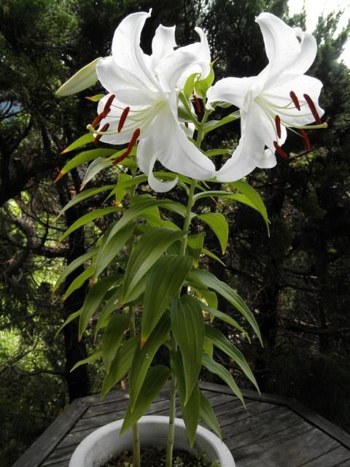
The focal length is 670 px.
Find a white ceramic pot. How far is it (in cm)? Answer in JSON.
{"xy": [148, 437], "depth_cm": 118.5}
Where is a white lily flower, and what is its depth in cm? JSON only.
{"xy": [149, 101], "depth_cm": 85.7}
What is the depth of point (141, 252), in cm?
93.0
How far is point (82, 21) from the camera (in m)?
1.648
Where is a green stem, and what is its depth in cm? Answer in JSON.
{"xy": [174, 344], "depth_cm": 107.3}
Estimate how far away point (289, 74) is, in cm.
85.1
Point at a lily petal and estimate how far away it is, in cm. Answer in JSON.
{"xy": [285, 47], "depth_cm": 82.2}
